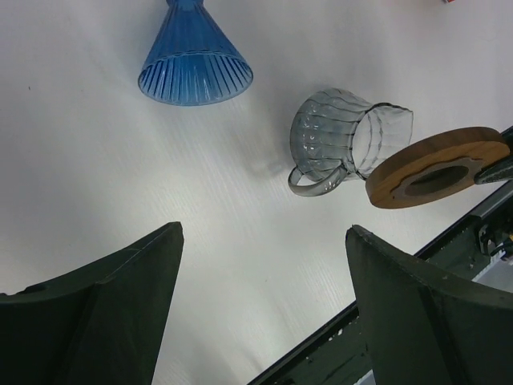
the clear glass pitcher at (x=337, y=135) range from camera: 313 mm
